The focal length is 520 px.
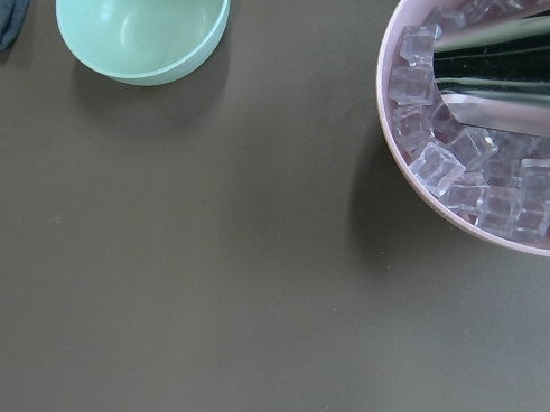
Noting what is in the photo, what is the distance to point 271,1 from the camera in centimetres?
43.0

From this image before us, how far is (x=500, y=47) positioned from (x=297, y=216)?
172 millimetres

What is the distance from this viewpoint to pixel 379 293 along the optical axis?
0.373 metres

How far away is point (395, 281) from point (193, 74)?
0.753ft

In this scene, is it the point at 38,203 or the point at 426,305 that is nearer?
the point at 426,305

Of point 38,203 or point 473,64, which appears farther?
point 38,203

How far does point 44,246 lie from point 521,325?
36.3 cm

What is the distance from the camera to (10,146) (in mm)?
436

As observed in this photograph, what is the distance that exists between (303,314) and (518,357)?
14.7 centimetres

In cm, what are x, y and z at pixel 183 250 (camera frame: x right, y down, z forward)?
(-7.1, 3.4, 39.8)

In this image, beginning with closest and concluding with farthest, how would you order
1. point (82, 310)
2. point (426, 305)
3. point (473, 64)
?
point (473, 64), point (426, 305), point (82, 310)

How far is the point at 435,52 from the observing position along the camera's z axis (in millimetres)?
317

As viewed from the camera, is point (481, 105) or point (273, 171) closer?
point (481, 105)

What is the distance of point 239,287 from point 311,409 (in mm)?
101

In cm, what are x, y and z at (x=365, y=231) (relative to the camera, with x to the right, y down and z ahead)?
(6.6, 1.9, 38.2)

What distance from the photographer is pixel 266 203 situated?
0.397m

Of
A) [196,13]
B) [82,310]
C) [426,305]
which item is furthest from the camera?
[196,13]

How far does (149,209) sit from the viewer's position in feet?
1.339

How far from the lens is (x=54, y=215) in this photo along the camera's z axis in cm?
41.8

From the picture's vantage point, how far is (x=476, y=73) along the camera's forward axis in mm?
306

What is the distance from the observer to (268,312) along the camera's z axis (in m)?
0.380

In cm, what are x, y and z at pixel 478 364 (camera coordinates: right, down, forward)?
(13.9, 10.8, 35.5)

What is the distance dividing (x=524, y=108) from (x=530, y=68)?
0.070 ft
